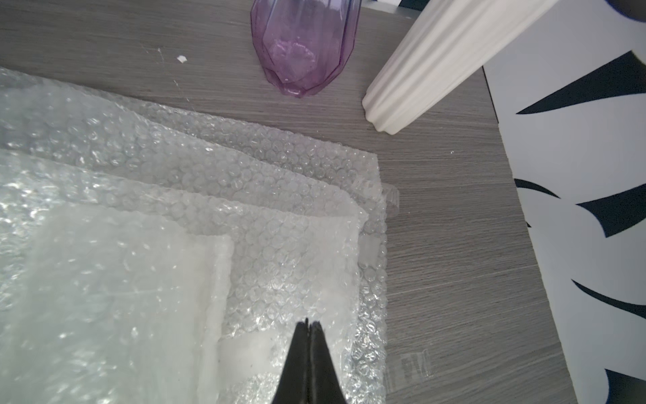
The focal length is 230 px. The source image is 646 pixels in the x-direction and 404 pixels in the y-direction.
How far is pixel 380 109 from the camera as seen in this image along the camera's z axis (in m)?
0.228

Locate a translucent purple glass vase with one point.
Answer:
[303,45]

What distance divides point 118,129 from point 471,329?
361 millimetres

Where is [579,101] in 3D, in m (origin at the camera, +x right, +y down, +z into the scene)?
(0.345, -0.122, 0.291)

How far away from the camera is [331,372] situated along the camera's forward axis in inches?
2.70

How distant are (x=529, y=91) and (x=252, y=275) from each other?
0.460 metres

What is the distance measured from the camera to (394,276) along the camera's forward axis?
0.707ft

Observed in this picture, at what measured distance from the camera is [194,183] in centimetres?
18.3

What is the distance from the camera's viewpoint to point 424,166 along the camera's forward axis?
255 mm

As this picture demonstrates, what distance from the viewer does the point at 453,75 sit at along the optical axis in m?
0.173

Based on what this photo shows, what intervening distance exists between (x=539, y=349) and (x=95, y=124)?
18.27 inches

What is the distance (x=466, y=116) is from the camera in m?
0.293

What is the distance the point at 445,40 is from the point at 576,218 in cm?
32.2

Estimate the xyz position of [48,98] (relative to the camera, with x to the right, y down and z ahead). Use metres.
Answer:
(-0.205, -0.077, 0.175)

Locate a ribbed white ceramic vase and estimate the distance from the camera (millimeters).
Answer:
(436, 59), 168 millimeters

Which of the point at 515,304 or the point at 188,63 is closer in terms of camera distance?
the point at 188,63

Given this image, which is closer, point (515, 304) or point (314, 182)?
point (314, 182)

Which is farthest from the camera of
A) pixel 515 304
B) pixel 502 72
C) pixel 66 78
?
pixel 502 72

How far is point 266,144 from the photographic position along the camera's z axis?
0.212 meters
